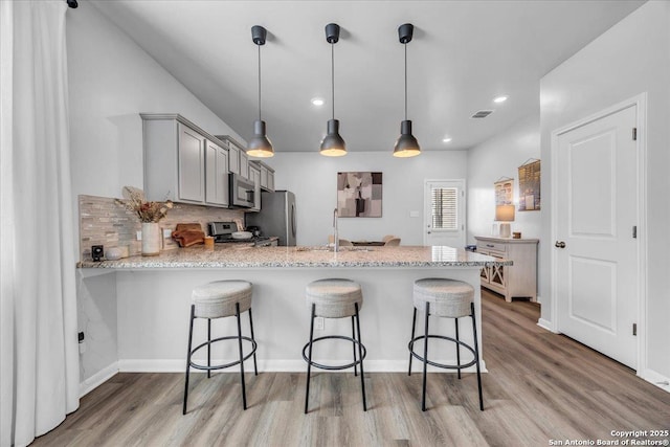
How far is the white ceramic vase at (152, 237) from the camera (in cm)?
217.0
